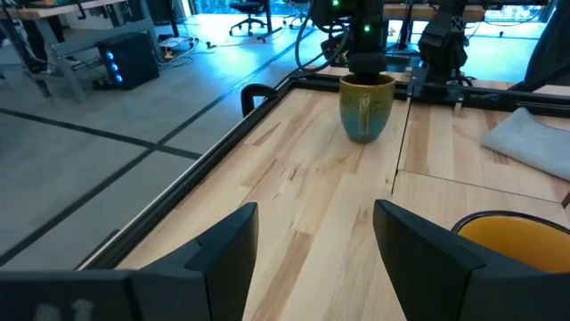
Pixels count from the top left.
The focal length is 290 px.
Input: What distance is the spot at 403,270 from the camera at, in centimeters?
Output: 8.5
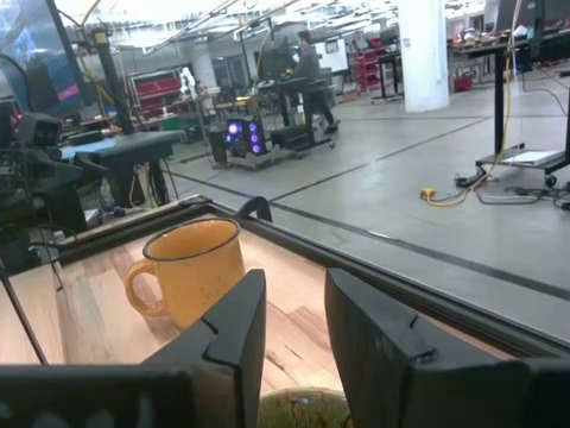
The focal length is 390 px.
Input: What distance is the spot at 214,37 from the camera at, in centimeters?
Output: 500.6
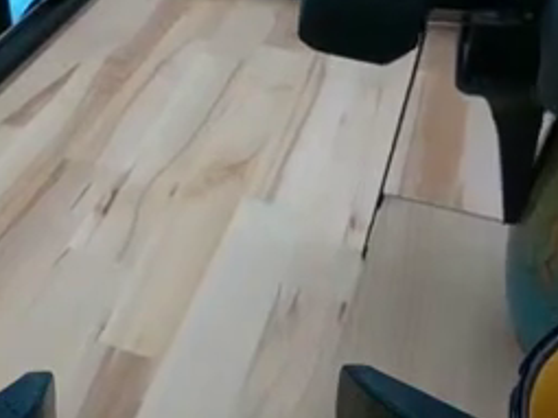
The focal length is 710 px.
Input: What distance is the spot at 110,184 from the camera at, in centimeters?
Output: 47.7
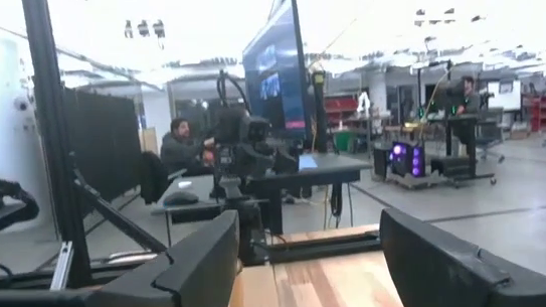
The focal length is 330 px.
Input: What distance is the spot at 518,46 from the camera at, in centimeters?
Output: 491.2
